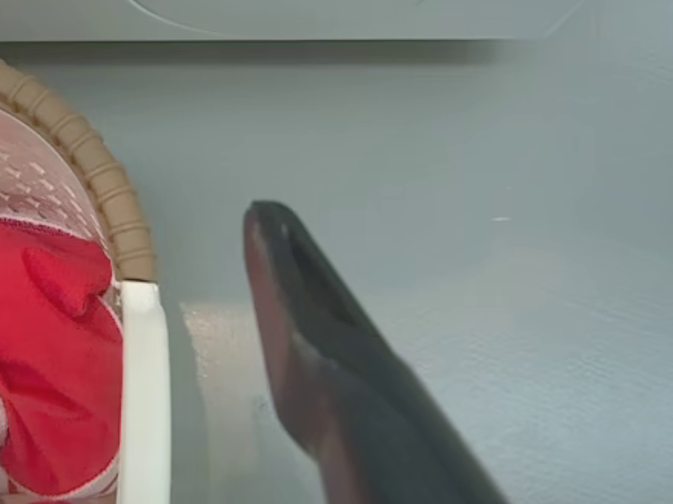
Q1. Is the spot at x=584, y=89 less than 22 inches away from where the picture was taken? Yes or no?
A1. Yes

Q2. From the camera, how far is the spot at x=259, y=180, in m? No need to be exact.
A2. The camera is 0.34 meters from the spot at x=259, y=180.

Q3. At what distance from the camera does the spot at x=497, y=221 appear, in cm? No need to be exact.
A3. The camera is 35 centimeters from the spot at x=497, y=221.

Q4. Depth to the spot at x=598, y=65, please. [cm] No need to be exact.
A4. Depth: 37 centimeters.

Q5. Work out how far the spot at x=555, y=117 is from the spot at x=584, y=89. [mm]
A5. Estimated: 18 millimeters.

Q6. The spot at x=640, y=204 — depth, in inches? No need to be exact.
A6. It's about 14 inches away.

